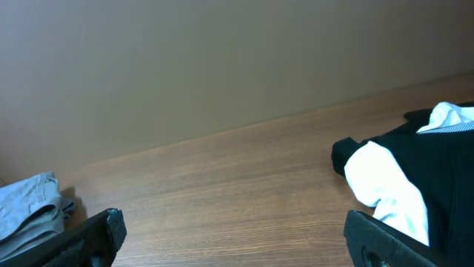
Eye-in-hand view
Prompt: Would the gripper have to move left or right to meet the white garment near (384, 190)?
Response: right

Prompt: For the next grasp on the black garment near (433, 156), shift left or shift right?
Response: right

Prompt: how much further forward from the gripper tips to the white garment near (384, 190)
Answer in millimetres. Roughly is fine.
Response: 159

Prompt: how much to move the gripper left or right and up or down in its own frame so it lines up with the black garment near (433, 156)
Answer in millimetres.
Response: right 265, down 91

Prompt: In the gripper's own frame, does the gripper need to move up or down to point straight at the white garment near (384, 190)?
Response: down

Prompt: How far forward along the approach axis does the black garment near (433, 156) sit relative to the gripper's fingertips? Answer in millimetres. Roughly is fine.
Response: 207

